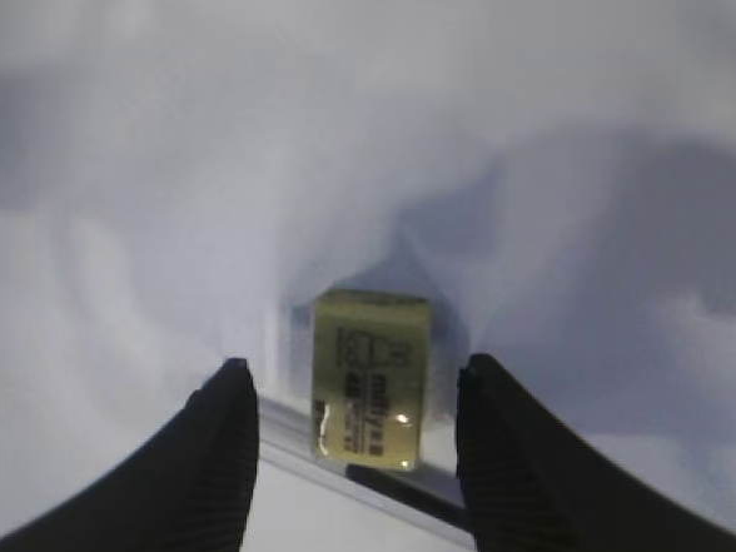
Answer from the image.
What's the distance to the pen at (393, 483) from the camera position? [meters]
0.136 meters

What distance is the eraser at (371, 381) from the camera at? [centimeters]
11.8 centimeters

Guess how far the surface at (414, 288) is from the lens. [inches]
4.8 inches

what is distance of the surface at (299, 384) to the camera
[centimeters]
13.5 centimeters

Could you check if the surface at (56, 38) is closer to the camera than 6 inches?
yes

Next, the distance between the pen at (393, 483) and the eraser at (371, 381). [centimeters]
3.2 centimeters

